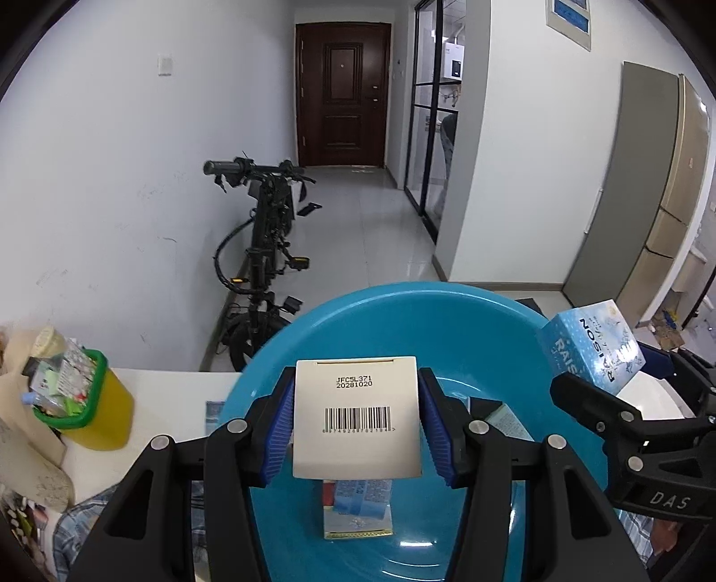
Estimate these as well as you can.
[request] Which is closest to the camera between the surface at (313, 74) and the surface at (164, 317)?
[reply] The surface at (164, 317).
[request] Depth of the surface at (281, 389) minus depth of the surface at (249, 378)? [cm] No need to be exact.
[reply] -9 cm.
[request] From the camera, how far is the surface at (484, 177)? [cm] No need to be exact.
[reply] 112 cm.
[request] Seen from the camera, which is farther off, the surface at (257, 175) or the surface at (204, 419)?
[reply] The surface at (257, 175).
